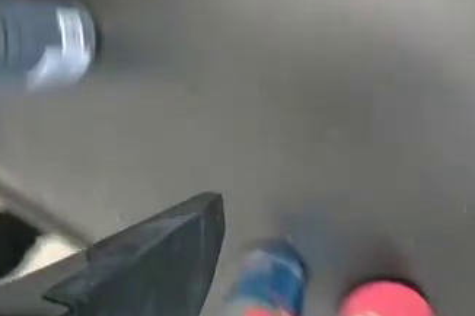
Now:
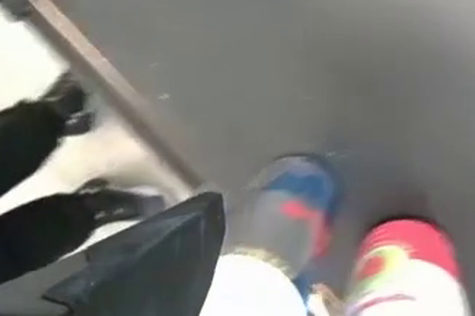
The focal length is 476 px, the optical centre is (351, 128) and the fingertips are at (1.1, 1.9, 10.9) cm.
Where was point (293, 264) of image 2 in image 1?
out of view
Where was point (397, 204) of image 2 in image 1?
[367, 264]
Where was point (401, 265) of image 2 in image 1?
out of view
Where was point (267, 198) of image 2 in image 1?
[231, 311]
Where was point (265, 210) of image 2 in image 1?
out of view
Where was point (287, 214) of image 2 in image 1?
out of view
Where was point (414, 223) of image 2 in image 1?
[384, 285]
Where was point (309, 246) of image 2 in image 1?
out of view
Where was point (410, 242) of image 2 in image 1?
[381, 311]
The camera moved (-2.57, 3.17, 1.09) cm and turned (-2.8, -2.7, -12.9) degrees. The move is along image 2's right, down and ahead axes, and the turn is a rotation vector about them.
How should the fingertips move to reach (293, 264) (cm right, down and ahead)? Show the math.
Same point in image 1: out of view, so can't triangulate
Estimated depth ≈ 20.5 cm
Right of the camera = (x − centre x) × depth / focal length = (293 − 351) × 20.5 / 476 = -2.5 cm
Down from the camera = (y − centre y) × depth / focal length = (264 − 128) × 20.5 / 476 = 5.9 cm
From the fingertips = (right, down, depth) − fingertips = (-2.5, 5.9, 20.5) − (1.1, 1.9, 10.9) = (-3.6, 4.0, 9.6) cm
Between the fingers? no
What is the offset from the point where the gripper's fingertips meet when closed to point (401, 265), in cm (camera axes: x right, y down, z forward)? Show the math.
Same point in image 1: out of view, so can't triangulate
Estimated depth ≈ 24.8 cm
Right of the camera = (x − centre x) × depth / focal length = (401 − 351) × 24.8 / 476 = 2.6 cm
Down from the camera = (y − centre y) × depth / focal length = (265 − 128) × 24.8 / 476 = 7.1 cm
From the fingertips = (right, down, depth) − fingertips = (2.6, 7.1, 24.8) − (1.1, 1.9, 10.9) = (1.5, 5.2, 13.9) cm
Between the fingers? no
